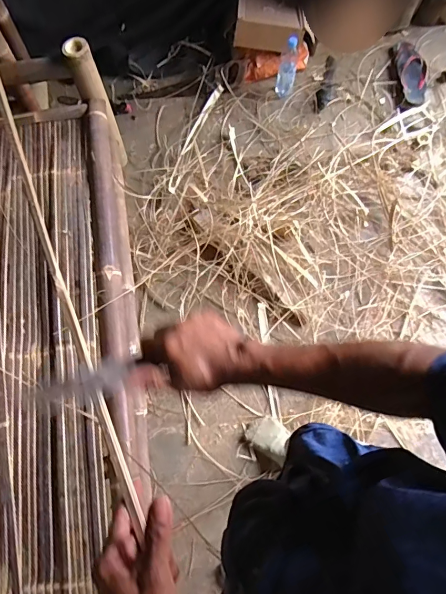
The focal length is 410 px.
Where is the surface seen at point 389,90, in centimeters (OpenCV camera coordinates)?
(66.4, -82.6, 163.5)

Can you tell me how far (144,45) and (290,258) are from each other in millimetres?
1053

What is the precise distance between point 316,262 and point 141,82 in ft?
3.34

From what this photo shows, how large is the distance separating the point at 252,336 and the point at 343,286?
0.36 metres

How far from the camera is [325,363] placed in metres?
0.43

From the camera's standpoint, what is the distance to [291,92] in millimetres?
1636

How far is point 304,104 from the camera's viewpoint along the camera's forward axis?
5.324 feet

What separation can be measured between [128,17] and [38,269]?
1.13 metres

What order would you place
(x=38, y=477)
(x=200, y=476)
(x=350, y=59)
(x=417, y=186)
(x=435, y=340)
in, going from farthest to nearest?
(x=350, y=59) > (x=417, y=186) > (x=435, y=340) > (x=200, y=476) > (x=38, y=477)

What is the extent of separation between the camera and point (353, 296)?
1413 millimetres

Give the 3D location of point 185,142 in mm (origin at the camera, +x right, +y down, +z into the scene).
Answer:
(-146, -599, 1590)

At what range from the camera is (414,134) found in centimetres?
160.3

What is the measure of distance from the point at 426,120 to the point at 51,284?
1.51 m

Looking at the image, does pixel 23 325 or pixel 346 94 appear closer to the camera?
pixel 23 325

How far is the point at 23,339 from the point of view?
1042 millimetres

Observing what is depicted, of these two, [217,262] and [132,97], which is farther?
[132,97]

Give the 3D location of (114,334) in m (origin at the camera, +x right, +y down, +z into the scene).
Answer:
(-0.283, 0.097, 1.069)

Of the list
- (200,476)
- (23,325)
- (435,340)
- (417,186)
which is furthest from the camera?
(417,186)

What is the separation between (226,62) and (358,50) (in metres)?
0.56

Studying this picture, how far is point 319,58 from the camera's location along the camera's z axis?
169.0cm

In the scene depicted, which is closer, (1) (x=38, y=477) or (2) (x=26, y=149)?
(1) (x=38, y=477)

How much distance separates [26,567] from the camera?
2.899 feet

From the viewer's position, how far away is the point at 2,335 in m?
1.03
